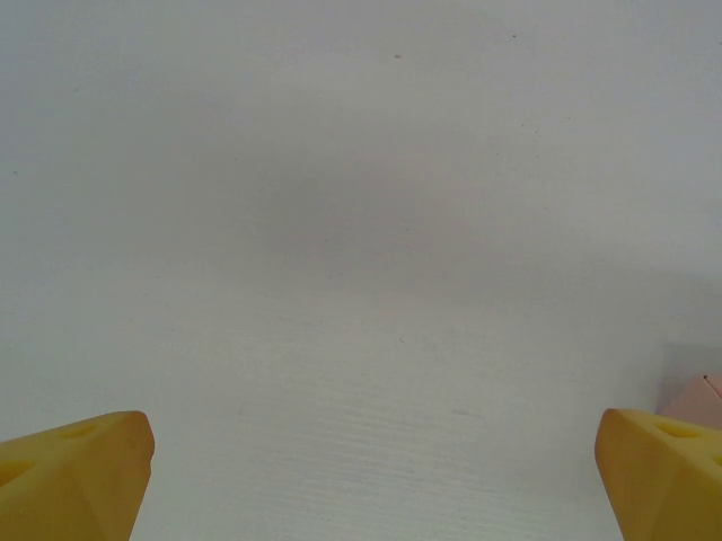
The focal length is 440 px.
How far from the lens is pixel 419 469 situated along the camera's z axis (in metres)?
0.22

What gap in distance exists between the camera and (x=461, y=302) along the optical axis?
24.8 centimetres

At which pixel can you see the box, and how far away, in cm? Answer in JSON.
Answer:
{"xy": [694, 397], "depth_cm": 24.7}

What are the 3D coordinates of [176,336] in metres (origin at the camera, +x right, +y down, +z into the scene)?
(-0.090, 0.033, 0.219)

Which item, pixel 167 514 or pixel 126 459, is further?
pixel 167 514

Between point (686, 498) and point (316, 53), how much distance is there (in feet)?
0.89

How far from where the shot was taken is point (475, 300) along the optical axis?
24.9cm

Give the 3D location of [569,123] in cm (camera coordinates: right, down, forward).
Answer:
(13.8, -9.6, 28.7)

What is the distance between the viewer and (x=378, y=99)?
268 millimetres

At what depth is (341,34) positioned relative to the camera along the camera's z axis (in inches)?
10.79

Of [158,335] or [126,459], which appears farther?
[158,335]

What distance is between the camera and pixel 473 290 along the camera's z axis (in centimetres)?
25.1

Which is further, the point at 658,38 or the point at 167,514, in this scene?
the point at 658,38

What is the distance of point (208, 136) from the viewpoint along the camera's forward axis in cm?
24.5

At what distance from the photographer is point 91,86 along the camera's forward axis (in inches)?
9.49

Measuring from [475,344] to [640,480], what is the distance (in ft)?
0.54

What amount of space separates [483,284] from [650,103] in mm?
186

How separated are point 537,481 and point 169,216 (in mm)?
240
